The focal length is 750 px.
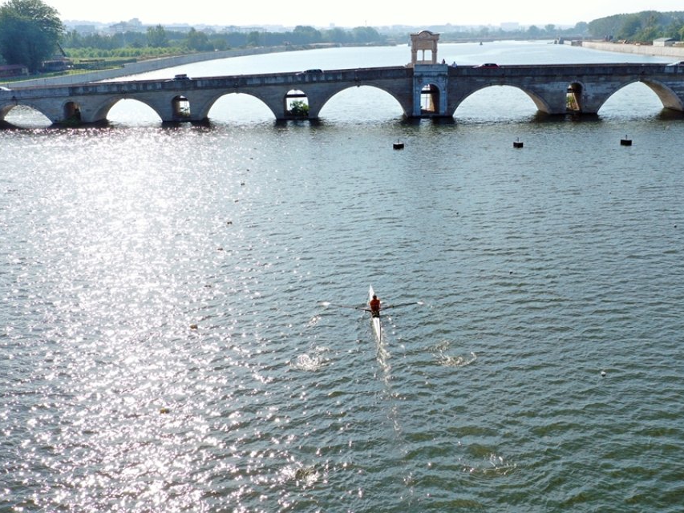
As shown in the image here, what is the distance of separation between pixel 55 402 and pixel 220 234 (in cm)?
2021

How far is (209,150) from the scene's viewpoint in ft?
257

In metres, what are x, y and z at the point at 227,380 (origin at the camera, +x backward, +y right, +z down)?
(-28.51, -4.34, 4.69)

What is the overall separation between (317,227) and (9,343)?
19969 millimetres

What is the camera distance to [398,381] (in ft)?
91.0

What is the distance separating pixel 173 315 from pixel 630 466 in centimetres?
2090

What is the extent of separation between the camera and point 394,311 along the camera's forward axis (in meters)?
33.8

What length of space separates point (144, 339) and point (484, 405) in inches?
591

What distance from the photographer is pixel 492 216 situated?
47.3m

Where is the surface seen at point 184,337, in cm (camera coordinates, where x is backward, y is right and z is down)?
(-3221, -670, 348)

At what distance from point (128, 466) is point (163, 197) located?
36.2m

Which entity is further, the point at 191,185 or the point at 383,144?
the point at 383,144

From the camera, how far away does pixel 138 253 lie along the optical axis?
143 ft

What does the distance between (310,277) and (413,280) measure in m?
5.28

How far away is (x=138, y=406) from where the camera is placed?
27.1 metres

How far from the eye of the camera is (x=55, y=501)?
22.3m

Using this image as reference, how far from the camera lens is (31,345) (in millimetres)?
32199

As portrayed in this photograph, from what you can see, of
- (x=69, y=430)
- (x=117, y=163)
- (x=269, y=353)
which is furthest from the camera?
(x=117, y=163)

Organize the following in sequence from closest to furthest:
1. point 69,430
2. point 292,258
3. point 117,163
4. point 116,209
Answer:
point 69,430 < point 292,258 < point 116,209 < point 117,163

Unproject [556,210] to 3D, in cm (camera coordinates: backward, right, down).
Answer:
(-4815, 1391, -299)

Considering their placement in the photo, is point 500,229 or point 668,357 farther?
point 500,229

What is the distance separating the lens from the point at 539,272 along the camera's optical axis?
37.5 m

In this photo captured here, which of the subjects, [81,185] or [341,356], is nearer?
[341,356]
